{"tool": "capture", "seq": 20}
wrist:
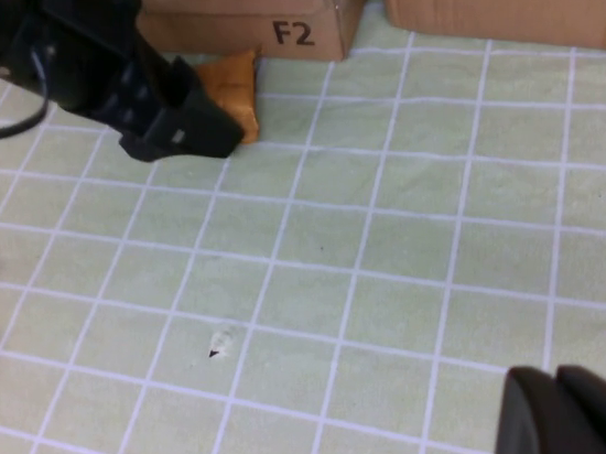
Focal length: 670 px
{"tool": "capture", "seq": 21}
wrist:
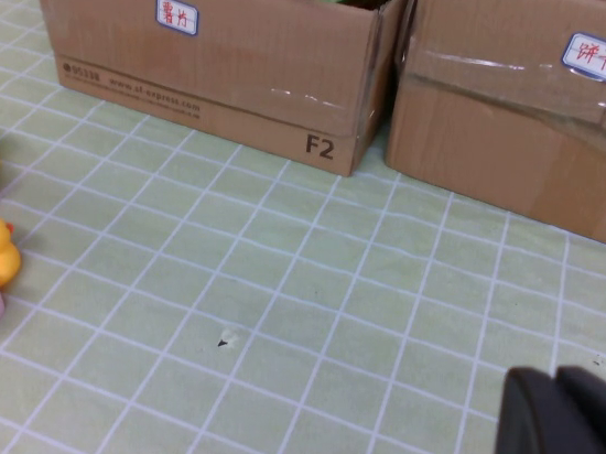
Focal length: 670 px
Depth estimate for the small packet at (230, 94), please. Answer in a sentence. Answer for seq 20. The small packet at (230, 94) is at a depth of 41.4 cm.
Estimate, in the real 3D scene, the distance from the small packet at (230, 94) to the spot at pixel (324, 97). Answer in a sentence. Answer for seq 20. Taking depth into account, the small packet at (230, 94) and the spot at pixel (324, 97) are 5.9 cm apart.
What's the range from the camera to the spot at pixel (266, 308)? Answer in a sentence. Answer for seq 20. The image puts the spot at pixel (266, 308) at a depth of 35.4 cm.
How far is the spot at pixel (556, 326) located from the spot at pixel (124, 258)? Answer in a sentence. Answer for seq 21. In the real scene, the spot at pixel (556, 326) and the spot at pixel (124, 258) are separated by 31.3 cm, point to point.
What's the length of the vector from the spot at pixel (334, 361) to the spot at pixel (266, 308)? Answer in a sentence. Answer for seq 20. Going straight from the spot at pixel (334, 361) to the spot at pixel (266, 308) covers 4.8 cm.
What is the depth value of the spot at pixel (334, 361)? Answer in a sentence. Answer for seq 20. From where the picture was taken, the spot at pixel (334, 361) is about 33.1 cm away.
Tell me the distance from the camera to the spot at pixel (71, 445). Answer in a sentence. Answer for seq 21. The depth at the spot at pixel (71, 445) is 38.0 cm.
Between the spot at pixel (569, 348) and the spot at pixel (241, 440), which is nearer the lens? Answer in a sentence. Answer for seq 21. The spot at pixel (241, 440) and the spot at pixel (569, 348) differ in depth, and the closer of them is the spot at pixel (241, 440).
